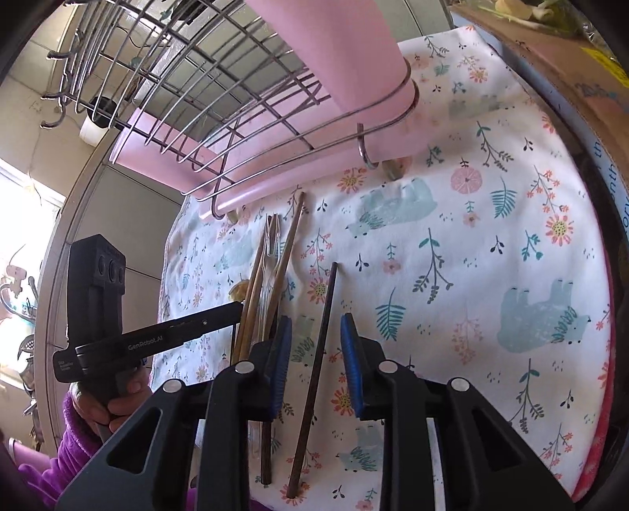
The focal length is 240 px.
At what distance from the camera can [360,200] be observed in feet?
0.593

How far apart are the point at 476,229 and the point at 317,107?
0.164 m

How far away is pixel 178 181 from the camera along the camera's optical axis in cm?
22.4

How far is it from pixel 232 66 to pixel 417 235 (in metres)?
0.995

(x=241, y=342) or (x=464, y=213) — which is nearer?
(x=464, y=213)

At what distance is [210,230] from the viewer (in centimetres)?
30.2

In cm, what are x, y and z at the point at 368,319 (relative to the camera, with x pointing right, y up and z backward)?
(3.5, -3.9, -15.1)

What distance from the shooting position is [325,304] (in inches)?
6.75

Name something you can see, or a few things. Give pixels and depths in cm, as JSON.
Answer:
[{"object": "pink cup", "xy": [338, 59], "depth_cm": 9.7}]

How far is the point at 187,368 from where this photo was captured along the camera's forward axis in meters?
0.243

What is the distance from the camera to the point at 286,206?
0.727 ft

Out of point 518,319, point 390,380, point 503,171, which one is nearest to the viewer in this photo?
point 390,380

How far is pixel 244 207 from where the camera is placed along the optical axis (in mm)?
269

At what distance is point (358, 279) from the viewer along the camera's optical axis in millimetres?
163

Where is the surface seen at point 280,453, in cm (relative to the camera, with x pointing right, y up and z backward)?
(-2.8, -15.3, -14.5)

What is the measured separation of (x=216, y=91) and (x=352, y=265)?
1054mm

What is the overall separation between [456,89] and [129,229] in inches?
41.61

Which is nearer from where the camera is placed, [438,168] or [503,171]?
[503,171]
